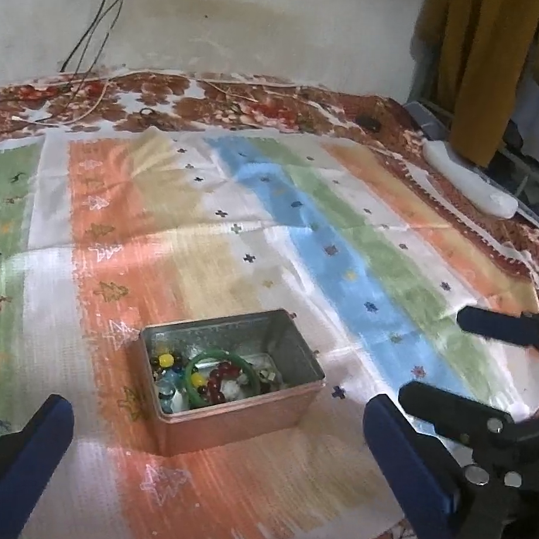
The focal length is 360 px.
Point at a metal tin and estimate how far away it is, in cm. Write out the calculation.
Location: (258, 337)
Edge pixels: (217, 318), (244, 439)
Size in pixels = sqrt((244 - 217)^2 + (439 - 318)^2) = 124 px
Real size ≈ 11.2 cm
Distance from the camera = focal length * real size / size in pixels = 360 * 11.2 / 124 = 32.5 cm
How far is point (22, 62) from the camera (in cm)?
79.5
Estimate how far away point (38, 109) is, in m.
0.773
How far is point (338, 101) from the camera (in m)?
1.109
